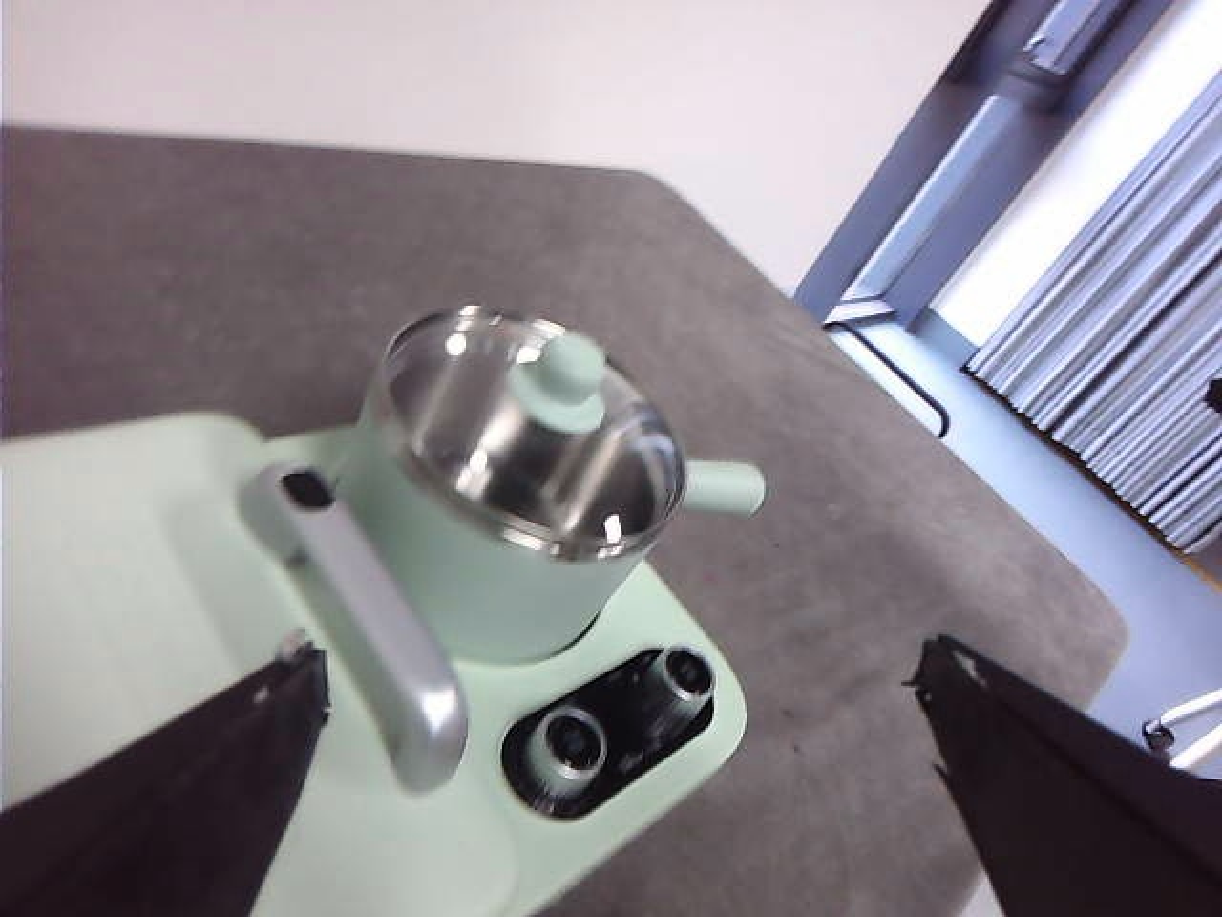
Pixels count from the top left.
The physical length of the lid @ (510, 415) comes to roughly 6 inches.
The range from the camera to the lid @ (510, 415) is 15 inches.
